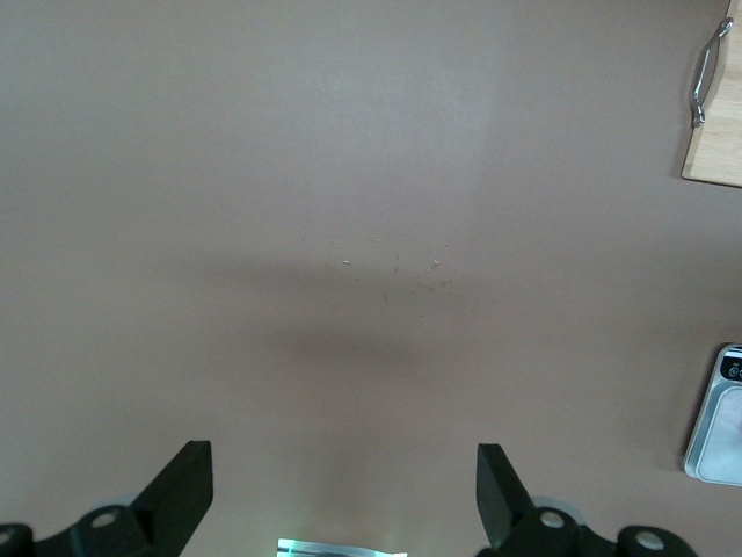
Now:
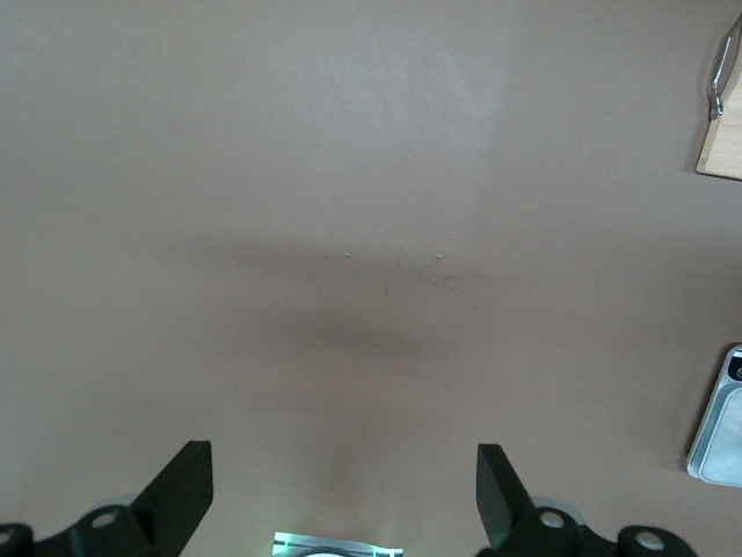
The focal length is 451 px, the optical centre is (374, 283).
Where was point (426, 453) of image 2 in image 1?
[427, 456]
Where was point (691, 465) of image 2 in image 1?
[688, 465]
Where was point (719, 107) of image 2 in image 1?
[701, 115]
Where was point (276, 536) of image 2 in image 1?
[280, 543]
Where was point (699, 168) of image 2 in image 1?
[684, 174]
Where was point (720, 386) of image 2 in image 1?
[713, 386]
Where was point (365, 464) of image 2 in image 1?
[367, 469]
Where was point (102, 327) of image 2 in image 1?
[108, 337]
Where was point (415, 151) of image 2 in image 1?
[411, 161]
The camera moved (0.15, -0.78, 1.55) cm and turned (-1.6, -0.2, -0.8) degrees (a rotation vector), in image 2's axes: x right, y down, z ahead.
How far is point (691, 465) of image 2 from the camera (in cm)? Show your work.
Match in image 1: (688, 465)
Lens distortion: small
Corrected for the turn = (688, 465) rotated by (1.6, 0.2, 0.8) degrees = (684, 455)
Disparity in y = 455 - 465 = -10 px
Pixels from centre = 455 - 283 = 172 px
Depth = (focal length × move down - pixels from centre × move ahead) / disparity = (451 × (-0.78) - 172 × 1.55) / (-10) = (-351.78 - 266.6) / (-10) = -618.38 / (-10) = 61.8 cm
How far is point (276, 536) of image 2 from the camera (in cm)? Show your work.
Match in image 1: (280, 543)
Lens distortion: small
Corrected for the turn = (280, 543) rotated by (1.6, 0.2, 0.8) degrees = (280, 525)
Disparity in y = 525 - 536 = -11 px
Pixels from centre = 525 - 283 = 242 px
Depth = (focal length × move down - pixels from centre × move ahead) / disparity = (451 × (-0.78) - 242 × 1.55) / (-11) = (-351.78 - 375.1) / (-11) = -726.88 / (-11) = 66.1 cm
